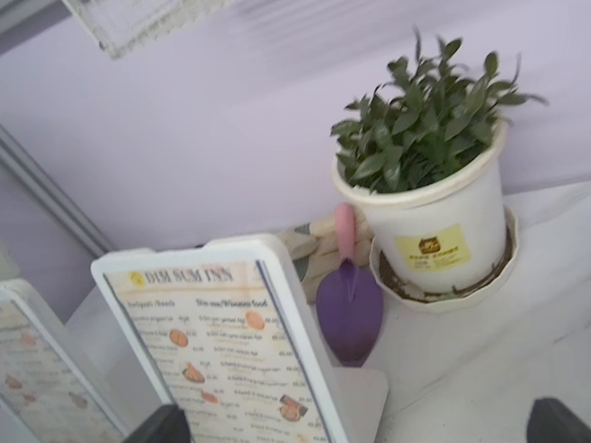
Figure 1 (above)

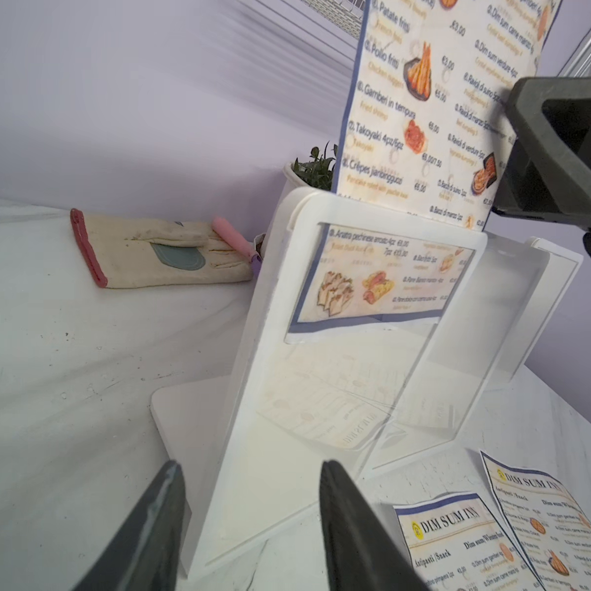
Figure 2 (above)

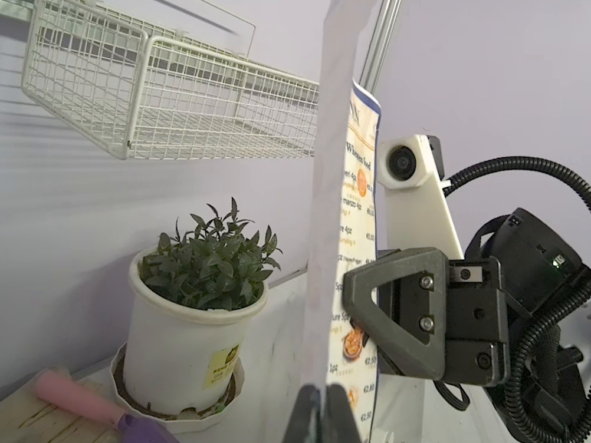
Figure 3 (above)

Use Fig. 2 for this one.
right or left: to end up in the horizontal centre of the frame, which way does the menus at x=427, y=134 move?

left

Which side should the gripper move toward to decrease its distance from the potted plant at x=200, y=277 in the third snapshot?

left

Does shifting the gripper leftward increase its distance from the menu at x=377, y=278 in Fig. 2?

yes

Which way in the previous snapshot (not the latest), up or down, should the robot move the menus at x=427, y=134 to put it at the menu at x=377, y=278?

down

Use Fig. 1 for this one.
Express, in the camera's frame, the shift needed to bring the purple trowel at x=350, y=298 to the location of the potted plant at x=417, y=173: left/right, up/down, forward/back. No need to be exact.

5 centimeters to the right / 12 centimeters up / 10 centimeters back

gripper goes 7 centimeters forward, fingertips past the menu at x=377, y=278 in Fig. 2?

no

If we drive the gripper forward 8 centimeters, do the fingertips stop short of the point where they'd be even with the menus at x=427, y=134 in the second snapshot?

yes

